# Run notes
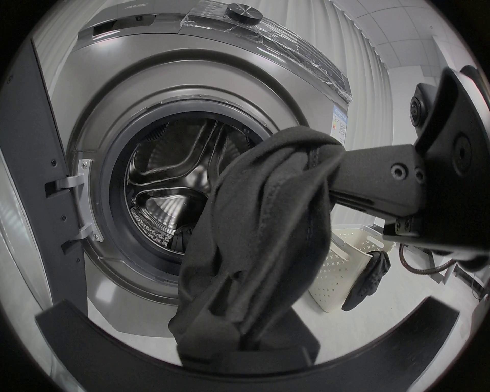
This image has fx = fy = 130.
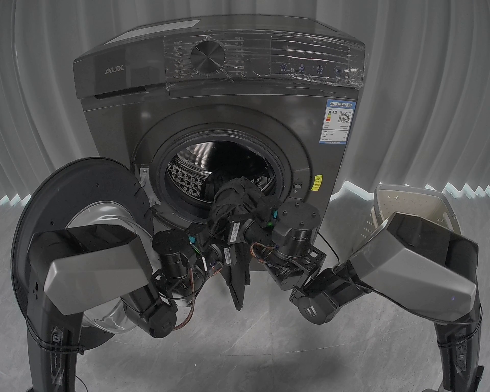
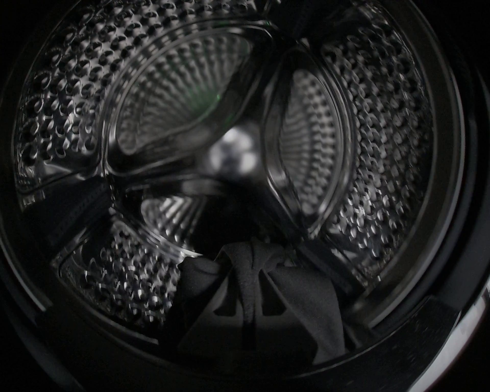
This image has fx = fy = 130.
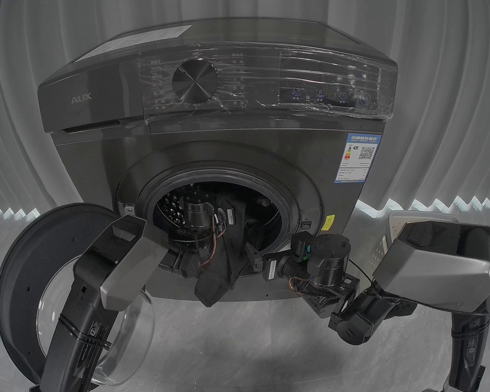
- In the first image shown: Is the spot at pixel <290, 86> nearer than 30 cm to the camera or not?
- Yes
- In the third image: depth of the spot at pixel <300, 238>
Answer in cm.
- 28.7 cm
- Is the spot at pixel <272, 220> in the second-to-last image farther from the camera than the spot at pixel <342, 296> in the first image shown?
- No
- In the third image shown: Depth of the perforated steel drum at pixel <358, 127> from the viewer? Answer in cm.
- 19.8 cm
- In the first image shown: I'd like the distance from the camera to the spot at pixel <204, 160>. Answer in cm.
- 43.1 cm
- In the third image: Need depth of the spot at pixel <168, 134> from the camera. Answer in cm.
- 17.7 cm
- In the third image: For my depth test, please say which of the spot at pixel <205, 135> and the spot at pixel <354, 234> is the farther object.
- The spot at pixel <354, 234>
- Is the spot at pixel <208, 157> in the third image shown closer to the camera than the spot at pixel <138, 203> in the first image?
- Yes
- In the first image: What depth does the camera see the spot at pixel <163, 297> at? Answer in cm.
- 20.9 cm
